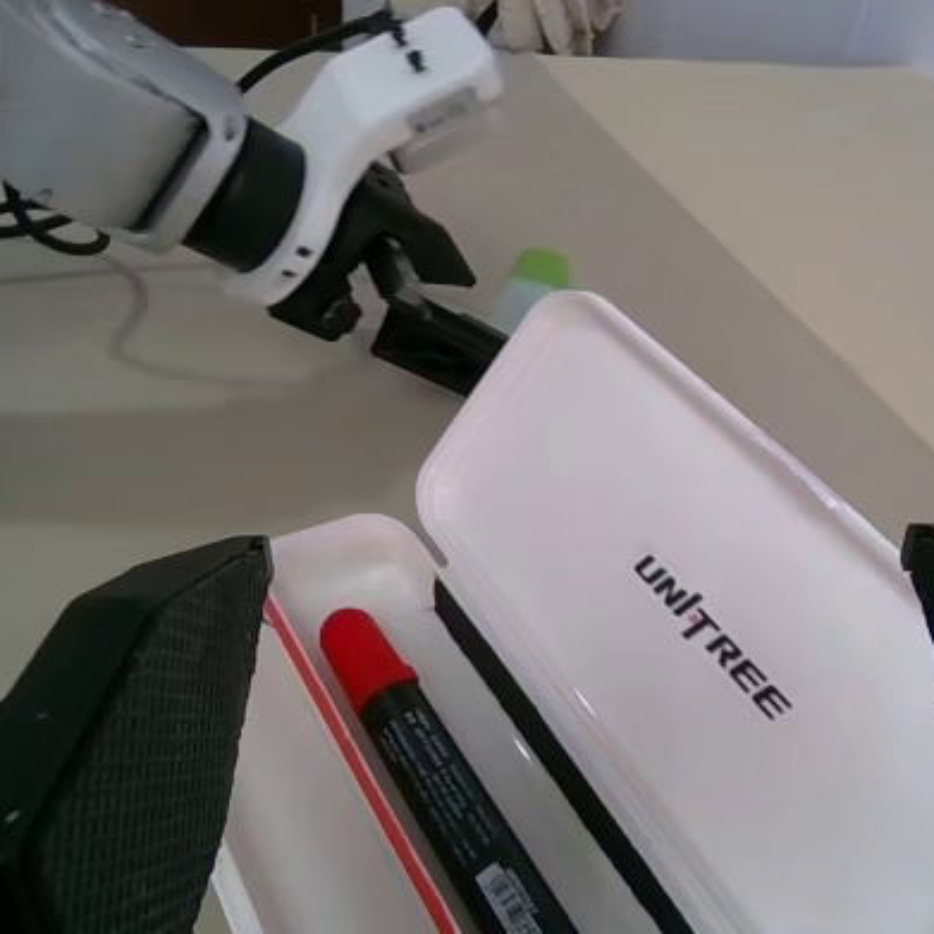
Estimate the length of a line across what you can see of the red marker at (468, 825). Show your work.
Actual size ≈ 1.7 cm
Edge pixels: (433, 848), (495, 808)
Size in the image = √((495 - 433)² + (848 - 808)²) = 74 px
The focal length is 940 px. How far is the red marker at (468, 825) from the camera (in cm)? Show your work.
Depth = focal length · actual size / size in the image = 940 · 1.7 / 74 = 21.6 cm
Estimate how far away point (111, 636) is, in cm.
7.1
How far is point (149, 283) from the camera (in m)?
0.409
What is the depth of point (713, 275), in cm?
48.8
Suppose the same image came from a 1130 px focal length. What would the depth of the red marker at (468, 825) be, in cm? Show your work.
Depth = focal length · actual size / size in the image = 1130 · 1.7 / 74 = 26.0 cm
